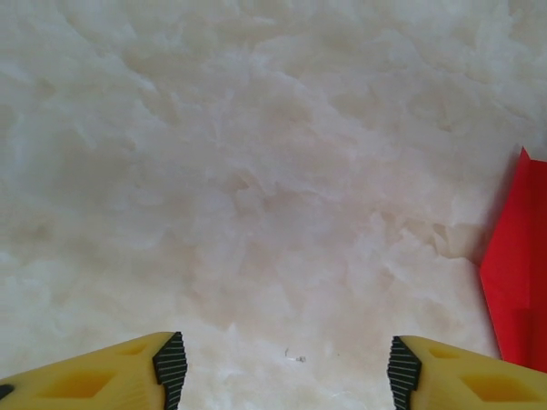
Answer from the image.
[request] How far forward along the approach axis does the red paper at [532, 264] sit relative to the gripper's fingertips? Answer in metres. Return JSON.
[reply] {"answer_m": 0.126}
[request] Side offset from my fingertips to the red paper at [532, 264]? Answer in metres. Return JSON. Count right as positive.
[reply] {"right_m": 0.159}
